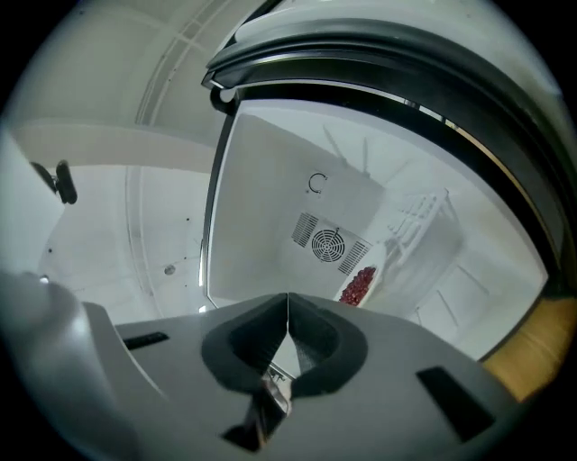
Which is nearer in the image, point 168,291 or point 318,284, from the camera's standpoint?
point 318,284

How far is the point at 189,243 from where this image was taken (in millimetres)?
2541

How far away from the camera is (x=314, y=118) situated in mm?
96

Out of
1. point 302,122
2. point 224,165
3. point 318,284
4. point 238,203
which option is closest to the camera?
point 302,122

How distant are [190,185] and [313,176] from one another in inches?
100.92

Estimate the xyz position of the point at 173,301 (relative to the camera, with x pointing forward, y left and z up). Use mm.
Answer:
(2611, 2952, -1838)

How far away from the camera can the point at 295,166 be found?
0.874 ft

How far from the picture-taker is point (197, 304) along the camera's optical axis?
11.167ft

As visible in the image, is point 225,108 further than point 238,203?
No

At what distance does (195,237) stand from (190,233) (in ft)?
0.500

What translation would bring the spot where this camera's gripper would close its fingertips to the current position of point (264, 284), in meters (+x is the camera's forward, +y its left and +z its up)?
(0.247, 0.060, -0.097)

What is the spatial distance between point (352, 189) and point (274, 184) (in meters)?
0.163

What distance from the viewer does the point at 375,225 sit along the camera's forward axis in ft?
0.847

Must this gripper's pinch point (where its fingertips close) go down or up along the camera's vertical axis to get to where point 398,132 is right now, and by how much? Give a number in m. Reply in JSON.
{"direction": "up", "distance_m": 0.116}

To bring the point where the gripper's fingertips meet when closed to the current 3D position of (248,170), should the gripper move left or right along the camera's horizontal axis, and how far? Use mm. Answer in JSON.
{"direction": "left", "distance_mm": 54}

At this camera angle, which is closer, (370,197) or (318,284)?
(370,197)

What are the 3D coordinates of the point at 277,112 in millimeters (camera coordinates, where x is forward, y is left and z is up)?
(109, 12, 115)

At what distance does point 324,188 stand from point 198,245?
10.801 ft

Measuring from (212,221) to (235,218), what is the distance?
40mm

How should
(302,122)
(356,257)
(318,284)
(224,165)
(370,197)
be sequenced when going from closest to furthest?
(302,122) → (224,165) → (370,197) → (356,257) → (318,284)

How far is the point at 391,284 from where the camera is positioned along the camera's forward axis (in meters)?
0.256

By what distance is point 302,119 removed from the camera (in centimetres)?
10.7

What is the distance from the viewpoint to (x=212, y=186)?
0.175 metres

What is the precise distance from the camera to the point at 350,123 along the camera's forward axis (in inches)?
3.17

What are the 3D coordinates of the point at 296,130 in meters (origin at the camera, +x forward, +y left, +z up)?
(0.140, -0.008, 0.118)

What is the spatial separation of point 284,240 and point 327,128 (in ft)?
1.007

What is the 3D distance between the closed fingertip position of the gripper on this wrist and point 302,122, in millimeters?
159
